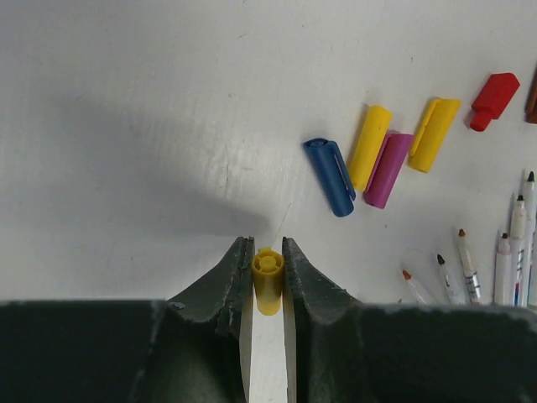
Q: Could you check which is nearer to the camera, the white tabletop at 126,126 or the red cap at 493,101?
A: the white tabletop
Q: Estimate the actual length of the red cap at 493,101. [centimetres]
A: 3.5 centimetres
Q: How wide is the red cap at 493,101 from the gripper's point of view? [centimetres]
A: 1.7 centimetres
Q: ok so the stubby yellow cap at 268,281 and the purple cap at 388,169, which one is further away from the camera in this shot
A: the purple cap
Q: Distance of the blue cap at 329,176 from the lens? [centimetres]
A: 15.7 centimetres
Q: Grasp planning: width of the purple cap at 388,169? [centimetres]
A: 1.3 centimetres
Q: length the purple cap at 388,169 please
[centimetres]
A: 3.9 centimetres
